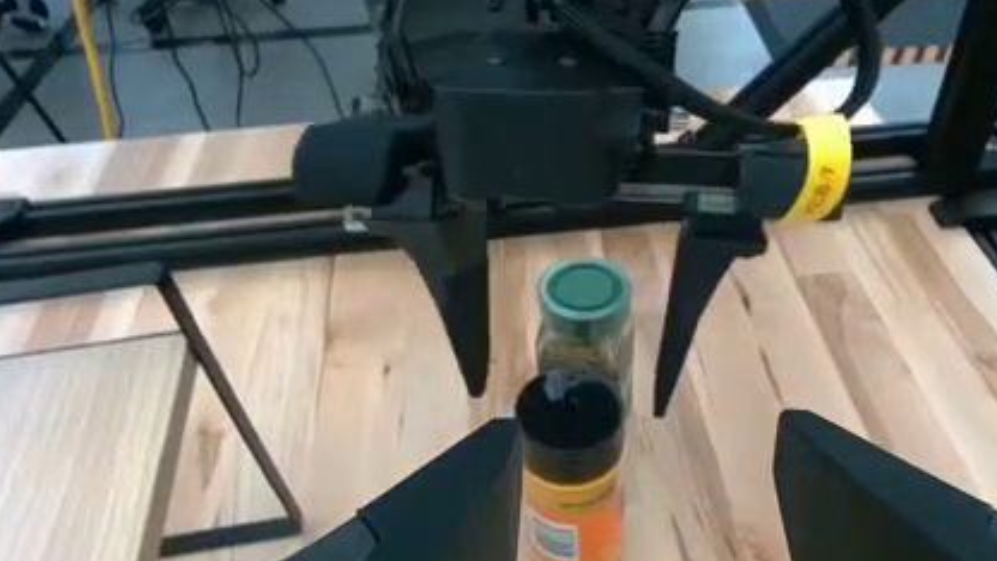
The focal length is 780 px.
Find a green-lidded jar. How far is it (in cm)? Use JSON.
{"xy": [585, 341], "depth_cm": 36.7}
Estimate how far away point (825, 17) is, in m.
0.491
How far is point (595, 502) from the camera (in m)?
0.326
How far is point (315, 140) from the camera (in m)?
0.264
